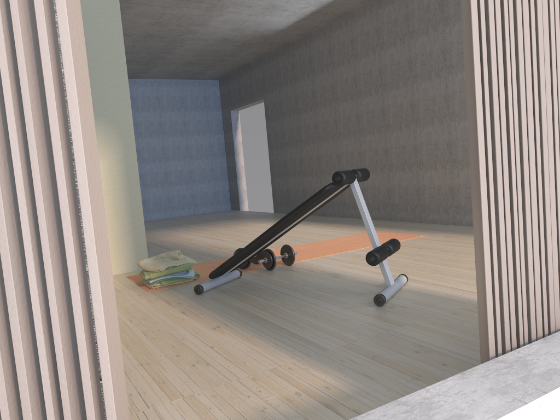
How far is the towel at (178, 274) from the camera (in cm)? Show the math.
Opposite edges: (144, 282), (193, 270)
Physical span ≈ 38.8 cm
Span in the image = sqrt((193 - 144)^2 + (282 - 270)^2) = 50 px
Focal length ≈ 480 px
Distance = focal length * physical span / span in the image = 480 * 38.8 / 50 = 372.5 cm
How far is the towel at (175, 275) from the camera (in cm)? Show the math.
Opposite edges: (145, 283), (194, 271)
Physical span ≈ 39.1 cm
Span in the image = sqrt((194 - 145)^2 + (283 - 271)^2) = 50 px
Distance = focal length * physical span / span in the image = 480 * 39.1 / 50 = 375.4 cm
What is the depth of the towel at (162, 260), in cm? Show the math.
Opposite edges: (137, 263), (195, 261)
Physical span ≈ 44.7 cm
Span in the image = sqrt((195 - 137)^2 + (263 - 261)^2) = 58 px
Distance = focal length * physical span / span in the image = 480 * 44.7 / 58 = 369.9 cm
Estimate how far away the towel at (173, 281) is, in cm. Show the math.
Opposite edges: (147, 286), (199, 275)
Physical span ≈ 41.5 cm
Span in the image = sqrt((199 - 147)^2 + (286 - 275)^2) = 53 px
Distance = focal length * physical span / span in the image = 480 * 41.5 / 53 = 375.8 cm
